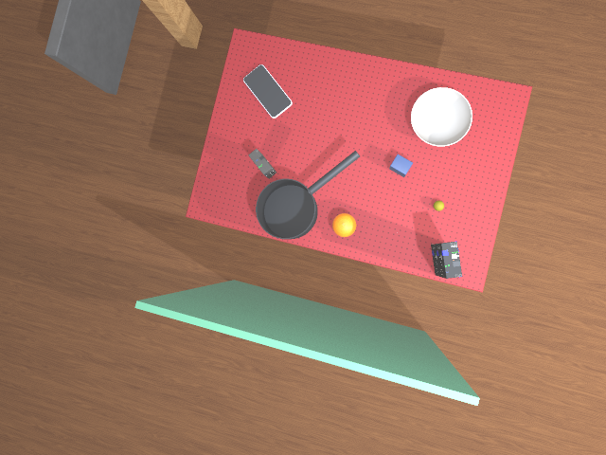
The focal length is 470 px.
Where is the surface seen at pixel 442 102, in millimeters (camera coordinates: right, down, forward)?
(405, -361, 1372)

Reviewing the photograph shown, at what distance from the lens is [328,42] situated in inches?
90.12

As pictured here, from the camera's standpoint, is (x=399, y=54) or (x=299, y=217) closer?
(x=299, y=217)

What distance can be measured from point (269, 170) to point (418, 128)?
0.45 m

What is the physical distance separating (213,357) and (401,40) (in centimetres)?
176.1

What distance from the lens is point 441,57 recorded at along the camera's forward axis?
87.37 inches

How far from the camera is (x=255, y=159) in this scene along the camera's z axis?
135.3 cm

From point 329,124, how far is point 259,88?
0.24m

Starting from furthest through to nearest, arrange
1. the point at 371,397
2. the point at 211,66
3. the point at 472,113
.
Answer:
the point at 211,66
the point at 371,397
the point at 472,113

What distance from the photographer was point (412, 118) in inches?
53.09

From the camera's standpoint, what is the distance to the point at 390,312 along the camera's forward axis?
2186 millimetres

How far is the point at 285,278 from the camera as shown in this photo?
2.25m

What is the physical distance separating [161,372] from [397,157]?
5.344 feet

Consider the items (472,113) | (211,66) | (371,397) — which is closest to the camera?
(472,113)

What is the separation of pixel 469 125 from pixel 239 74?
702 mm

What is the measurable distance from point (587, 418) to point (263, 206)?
175.1cm

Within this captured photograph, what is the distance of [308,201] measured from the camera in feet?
4.62

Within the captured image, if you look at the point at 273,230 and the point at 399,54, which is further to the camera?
the point at 399,54

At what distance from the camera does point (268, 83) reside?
143.9 centimetres

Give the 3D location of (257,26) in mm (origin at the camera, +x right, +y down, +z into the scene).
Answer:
(-227, -994, 2337)

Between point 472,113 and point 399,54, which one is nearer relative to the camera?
point 472,113

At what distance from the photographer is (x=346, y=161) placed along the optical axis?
1287 millimetres

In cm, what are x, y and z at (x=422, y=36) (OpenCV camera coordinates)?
(56.6, -90.2, 223.5)
